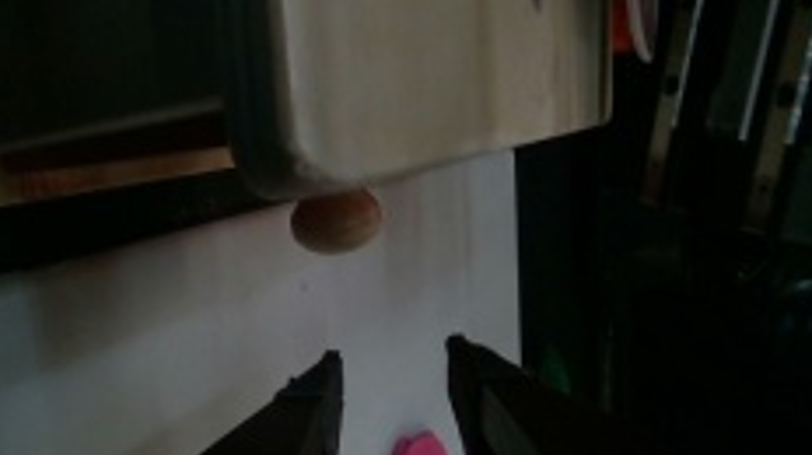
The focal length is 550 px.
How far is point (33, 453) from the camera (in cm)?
13.4
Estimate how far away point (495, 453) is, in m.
0.109
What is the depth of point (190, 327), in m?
0.172
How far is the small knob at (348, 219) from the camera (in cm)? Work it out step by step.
Real size ≈ 2.2 cm
Edge pixels: (296, 233), (378, 212)
Size in the image = √((378 - 296)² + (233 - 212)²) = 85 px
Distance from the camera = focal length × real size / size in the image = 550 × 2.2 / 85 = 14.2 cm
